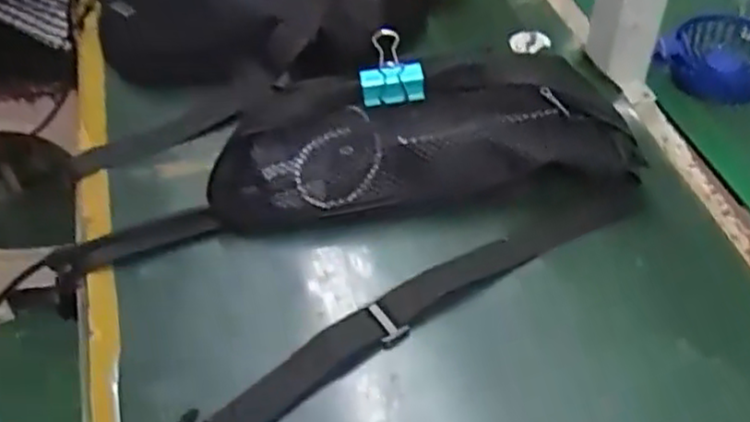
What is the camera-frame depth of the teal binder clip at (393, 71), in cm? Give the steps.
Edges: (388, 28), (388, 105)
True size across the line of sight ~ 5.2 cm
Size in pixels = 105 - 28 = 77 px
Focal length ~ 720 px
Depth = focal length * true size / size in pixels = 720 * 5.2 / 77 = 48.6 cm
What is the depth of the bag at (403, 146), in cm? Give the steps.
Edges: (206, 189), (626, 121)
True size across the line of sight ~ 29.3 cm
Size in pixels = sqrt((626 - 206)**2 + (189 - 121)**2) = 425 px
Depth = focal length * true size / size in pixels = 720 * 29.3 / 425 = 49.6 cm
